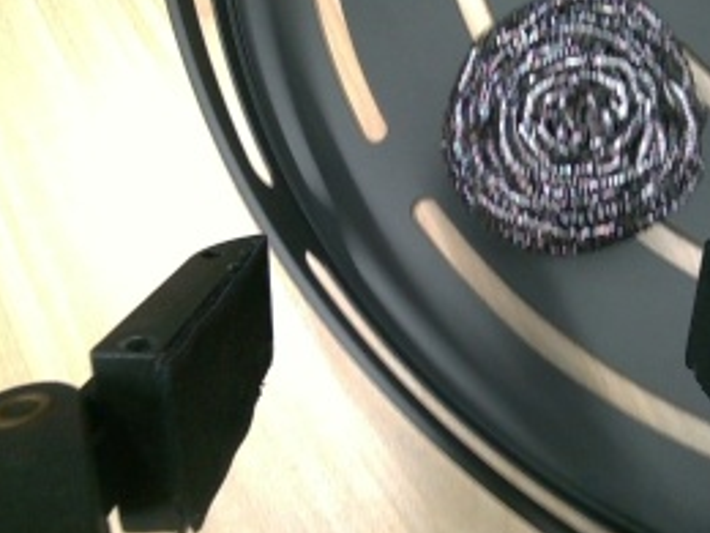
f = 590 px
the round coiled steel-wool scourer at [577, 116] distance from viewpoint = 5 in
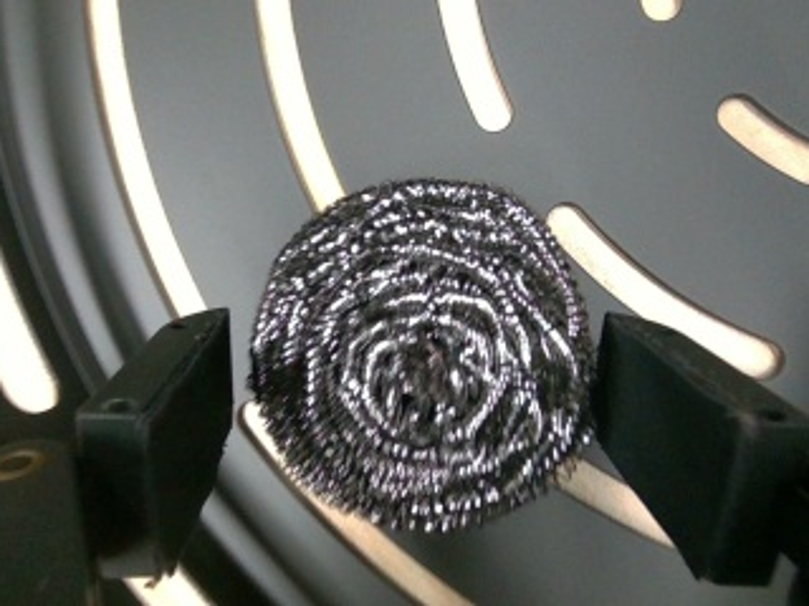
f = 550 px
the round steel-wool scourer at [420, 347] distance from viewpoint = 3 in
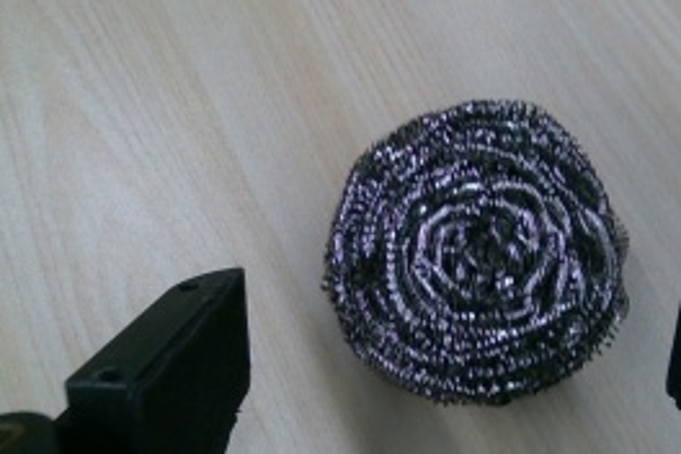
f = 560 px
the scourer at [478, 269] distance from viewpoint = 4 in
